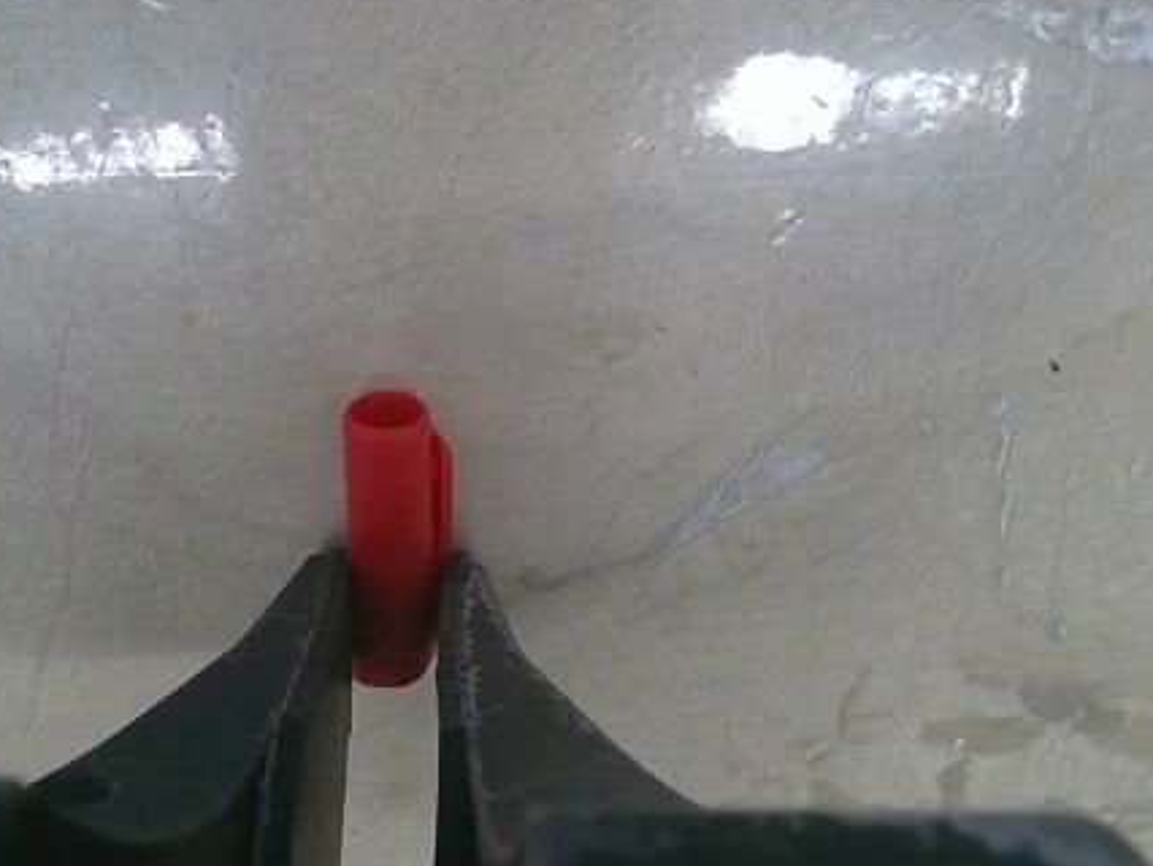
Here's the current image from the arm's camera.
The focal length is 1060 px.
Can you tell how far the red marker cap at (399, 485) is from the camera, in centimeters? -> The camera is 13.3 centimeters from the red marker cap at (399, 485).
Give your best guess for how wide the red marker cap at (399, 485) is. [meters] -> My estimate is 0.014 meters.
